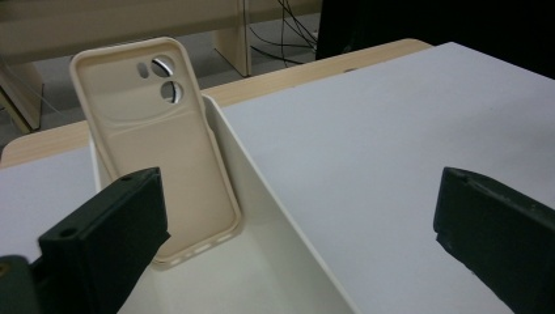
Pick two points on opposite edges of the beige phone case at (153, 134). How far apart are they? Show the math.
Real span: about 17.3 cm
Opposite edges: (121, 45), (196, 253)
Span in the image = sqrt((196 - 121)^2 + (253 - 45)^2) = 221 px
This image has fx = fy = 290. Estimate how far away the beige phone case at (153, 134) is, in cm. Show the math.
Distance from the camera = focal length * real span / span in the image = 290 * 17.3 / 221 = 22.7 cm
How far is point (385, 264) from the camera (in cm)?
23.8
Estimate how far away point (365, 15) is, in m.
1.34
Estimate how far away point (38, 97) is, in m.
1.64
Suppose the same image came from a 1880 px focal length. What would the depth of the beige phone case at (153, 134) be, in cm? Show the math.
Distance from the camera = focal length * real span / span in the image = 1880 * 17.3 / 221 = 147.2 cm
